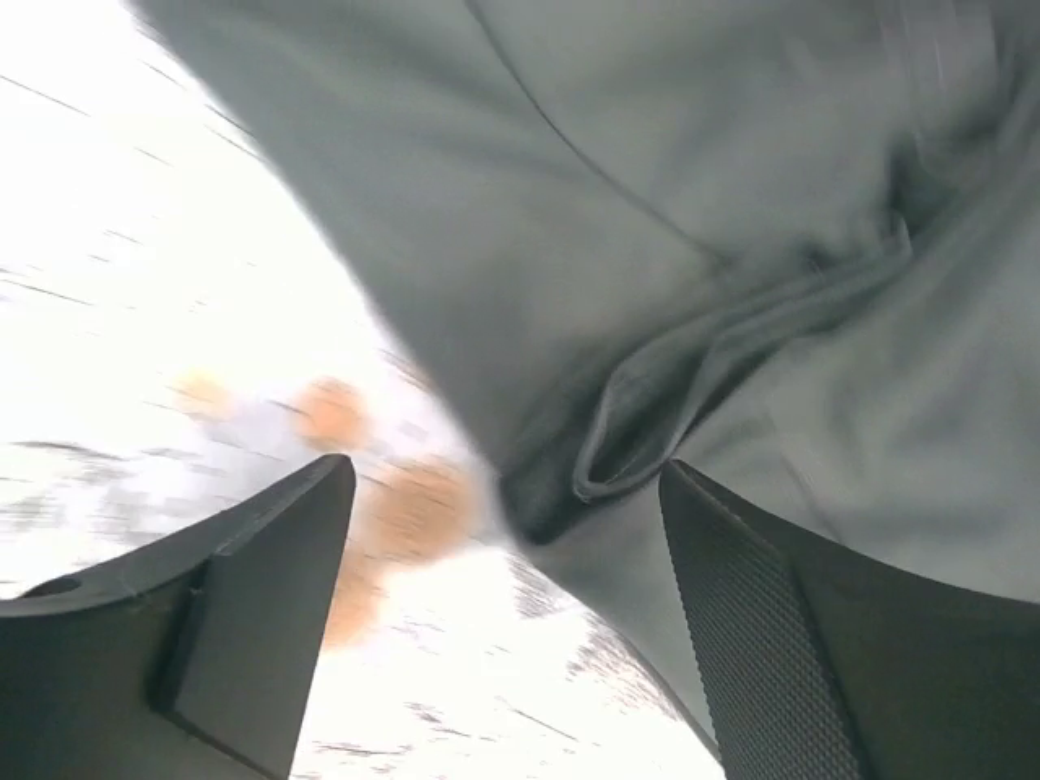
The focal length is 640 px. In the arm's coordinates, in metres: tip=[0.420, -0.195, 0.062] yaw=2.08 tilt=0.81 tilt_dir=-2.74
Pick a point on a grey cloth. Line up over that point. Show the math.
Grey cloth: at (723, 236)
Where the gripper would land: (486, 443)
Error right in the picture: about 0.073 m
Error up in the picture: about 0.063 m
Picture right, in the arm's axes = (cos(yaw), sin(yaw)) = (cos(2.08), sin(2.08)) = (-0.487, 0.873)
Picture up, in the arm's axes = (-sin(yaw), cos(yaw)) = (-0.873, -0.487)
Move = error right * picture right + error up * picture up = 0.073 * (-0.487, 0.873) + 0.063 * (-0.873, -0.487) = (-0.091, 0.033) m
Goal = tip + move = (0.420, -0.195) + (-0.091, 0.033) = (0.329, -0.162) m
Distance to move = sqrt((-0.091)^2 + 0.033^2) = 0.097 m
Lined up before the move (within 0.02 m)? 0.097 >= 0.02, so no
